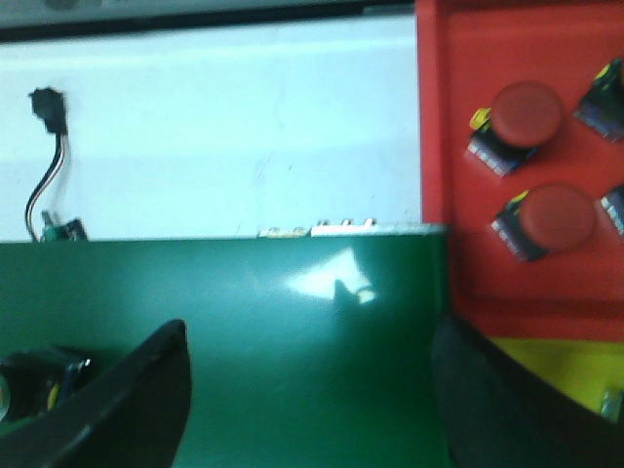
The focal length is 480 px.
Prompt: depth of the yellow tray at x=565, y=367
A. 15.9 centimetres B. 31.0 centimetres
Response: B.

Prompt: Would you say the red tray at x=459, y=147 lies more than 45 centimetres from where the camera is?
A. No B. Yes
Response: A.

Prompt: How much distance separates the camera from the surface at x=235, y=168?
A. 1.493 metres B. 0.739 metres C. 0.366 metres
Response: C.

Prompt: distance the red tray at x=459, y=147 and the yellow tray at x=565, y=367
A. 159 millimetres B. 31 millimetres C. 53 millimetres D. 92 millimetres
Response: A.

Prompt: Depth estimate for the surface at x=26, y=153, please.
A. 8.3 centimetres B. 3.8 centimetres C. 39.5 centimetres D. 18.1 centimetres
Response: C.

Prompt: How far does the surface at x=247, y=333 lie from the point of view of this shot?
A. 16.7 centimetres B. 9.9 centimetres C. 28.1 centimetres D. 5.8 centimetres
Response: C.

